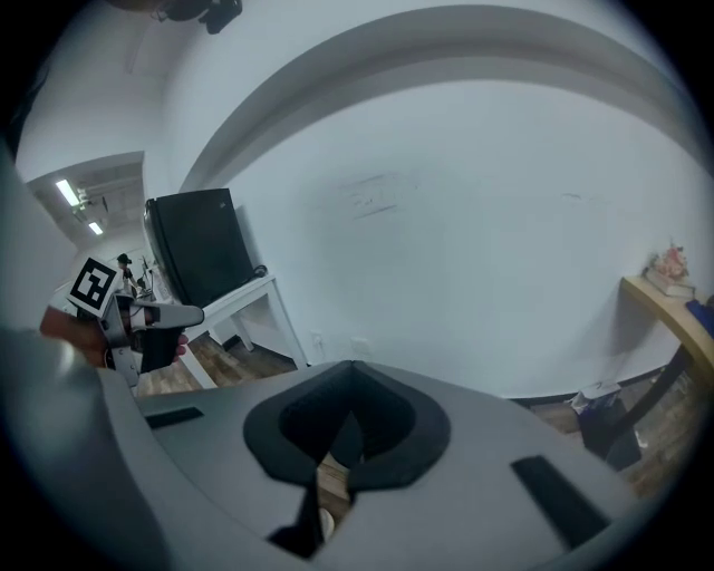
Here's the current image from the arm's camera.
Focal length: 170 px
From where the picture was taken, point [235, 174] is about 70.1 cm away.
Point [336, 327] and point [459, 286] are 58.2 cm apart.
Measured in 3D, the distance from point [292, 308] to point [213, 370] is 124.1 cm.
